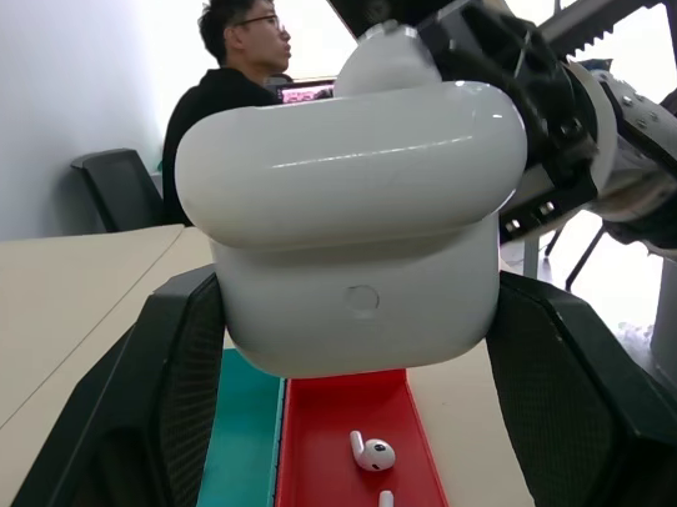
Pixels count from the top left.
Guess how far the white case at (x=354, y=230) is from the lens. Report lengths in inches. 3.0 in
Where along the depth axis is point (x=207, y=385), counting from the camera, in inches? 3.2 in
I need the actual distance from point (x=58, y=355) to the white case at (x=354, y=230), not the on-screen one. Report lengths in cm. 45.3 cm
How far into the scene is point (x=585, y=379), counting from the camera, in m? 0.064 m
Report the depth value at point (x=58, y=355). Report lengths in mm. 436 mm
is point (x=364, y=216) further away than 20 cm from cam Nope
